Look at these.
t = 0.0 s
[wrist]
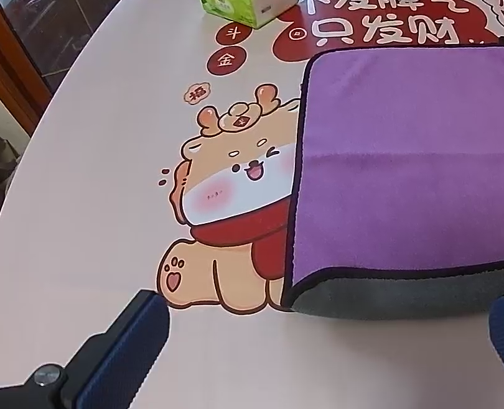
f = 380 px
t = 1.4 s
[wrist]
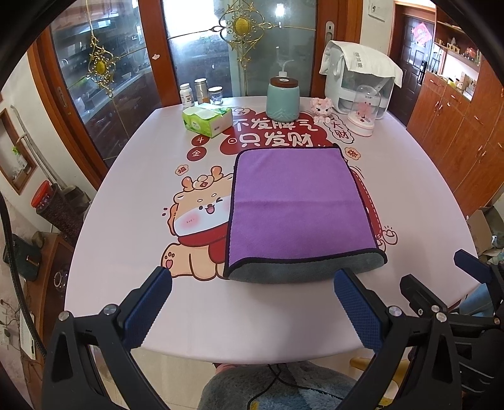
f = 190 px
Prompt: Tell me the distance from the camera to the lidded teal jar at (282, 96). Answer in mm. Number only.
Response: 503

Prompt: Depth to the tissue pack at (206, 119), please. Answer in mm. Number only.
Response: 495

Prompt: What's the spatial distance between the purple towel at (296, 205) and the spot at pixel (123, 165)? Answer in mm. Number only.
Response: 526

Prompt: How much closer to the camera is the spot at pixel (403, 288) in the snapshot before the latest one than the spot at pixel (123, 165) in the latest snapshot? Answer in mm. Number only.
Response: 225

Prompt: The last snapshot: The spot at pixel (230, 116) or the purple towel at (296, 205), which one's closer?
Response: purple towel at (296, 205)

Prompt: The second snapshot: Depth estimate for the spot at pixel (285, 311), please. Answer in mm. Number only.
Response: 275

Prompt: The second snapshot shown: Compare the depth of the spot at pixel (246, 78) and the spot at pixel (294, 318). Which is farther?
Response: spot at pixel (246, 78)

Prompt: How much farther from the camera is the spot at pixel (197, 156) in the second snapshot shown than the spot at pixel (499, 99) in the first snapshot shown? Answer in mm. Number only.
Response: 128

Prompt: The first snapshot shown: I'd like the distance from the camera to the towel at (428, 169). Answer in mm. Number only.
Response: 343

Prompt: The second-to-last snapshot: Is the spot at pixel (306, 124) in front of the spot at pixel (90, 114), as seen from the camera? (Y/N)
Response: Y

